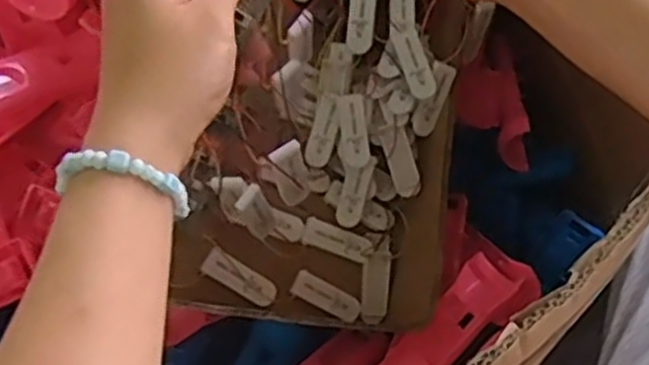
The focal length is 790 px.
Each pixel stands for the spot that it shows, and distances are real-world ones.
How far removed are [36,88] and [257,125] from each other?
0.176 m

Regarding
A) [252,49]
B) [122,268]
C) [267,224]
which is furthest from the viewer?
[267,224]

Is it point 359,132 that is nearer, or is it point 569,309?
point 569,309

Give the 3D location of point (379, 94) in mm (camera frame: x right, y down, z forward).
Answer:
(44, -69, 629)

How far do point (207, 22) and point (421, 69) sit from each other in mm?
264

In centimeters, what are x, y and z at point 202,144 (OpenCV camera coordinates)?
(-8.6, -2.7, 58.4)

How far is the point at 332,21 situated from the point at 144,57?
0.295 metres

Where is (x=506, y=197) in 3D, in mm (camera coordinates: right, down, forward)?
(160, 13, 686)

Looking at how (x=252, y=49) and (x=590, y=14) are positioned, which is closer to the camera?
(x=590, y=14)

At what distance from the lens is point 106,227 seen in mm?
343

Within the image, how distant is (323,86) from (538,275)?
0.749 feet

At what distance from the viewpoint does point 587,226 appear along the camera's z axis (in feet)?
2.018

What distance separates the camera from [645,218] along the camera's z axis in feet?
1.195

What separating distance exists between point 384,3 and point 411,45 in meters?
0.044

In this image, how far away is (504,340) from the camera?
343 mm

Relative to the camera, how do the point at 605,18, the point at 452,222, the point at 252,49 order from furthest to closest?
1. the point at 452,222
2. the point at 252,49
3. the point at 605,18

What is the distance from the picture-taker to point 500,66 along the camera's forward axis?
2.356 feet

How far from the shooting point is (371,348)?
1.968ft

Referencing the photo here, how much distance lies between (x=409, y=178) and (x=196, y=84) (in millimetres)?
274

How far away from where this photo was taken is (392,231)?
0.633 m

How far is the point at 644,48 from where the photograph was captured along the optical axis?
38.1cm

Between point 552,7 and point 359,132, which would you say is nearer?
point 552,7

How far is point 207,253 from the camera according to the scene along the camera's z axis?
23.28 inches
